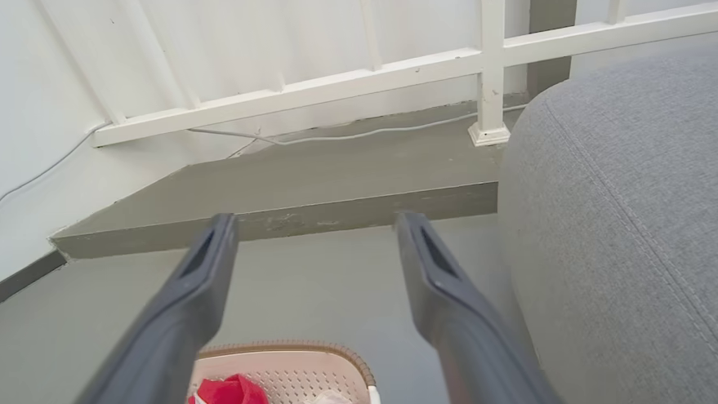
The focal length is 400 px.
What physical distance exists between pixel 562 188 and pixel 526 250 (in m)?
0.093

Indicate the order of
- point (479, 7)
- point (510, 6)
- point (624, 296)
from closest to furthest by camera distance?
point (624, 296) < point (479, 7) < point (510, 6)

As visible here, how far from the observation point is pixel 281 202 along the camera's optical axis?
2.639ft

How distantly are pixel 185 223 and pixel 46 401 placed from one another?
0.391 m

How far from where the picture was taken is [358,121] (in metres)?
1.041

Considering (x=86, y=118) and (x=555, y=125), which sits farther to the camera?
(x=86, y=118)

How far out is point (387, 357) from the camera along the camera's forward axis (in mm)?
575

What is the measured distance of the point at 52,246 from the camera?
869 millimetres

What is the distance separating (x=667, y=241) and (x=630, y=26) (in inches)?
23.29

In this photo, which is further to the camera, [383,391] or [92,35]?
[92,35]

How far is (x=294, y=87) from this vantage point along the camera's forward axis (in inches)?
30.85

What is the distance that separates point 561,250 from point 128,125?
0.847 meters

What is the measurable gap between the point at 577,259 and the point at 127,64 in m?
0.923

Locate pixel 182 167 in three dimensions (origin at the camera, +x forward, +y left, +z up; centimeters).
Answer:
(101.3, 46.7, 9.1)

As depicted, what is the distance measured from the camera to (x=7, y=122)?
0.717 meters

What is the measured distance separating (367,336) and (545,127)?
371 millimetres

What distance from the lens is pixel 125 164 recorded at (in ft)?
3.006

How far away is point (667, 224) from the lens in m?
0.278

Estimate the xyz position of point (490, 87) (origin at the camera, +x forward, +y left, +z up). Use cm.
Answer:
(77.6, -24.1, 21.2)

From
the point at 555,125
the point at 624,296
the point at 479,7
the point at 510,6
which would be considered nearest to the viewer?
the point at 624,296

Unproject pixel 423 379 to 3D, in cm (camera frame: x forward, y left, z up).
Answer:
(54.3, -8.2, -23.1)

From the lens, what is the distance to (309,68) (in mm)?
993

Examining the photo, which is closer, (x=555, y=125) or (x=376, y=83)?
(x=555, y=125)
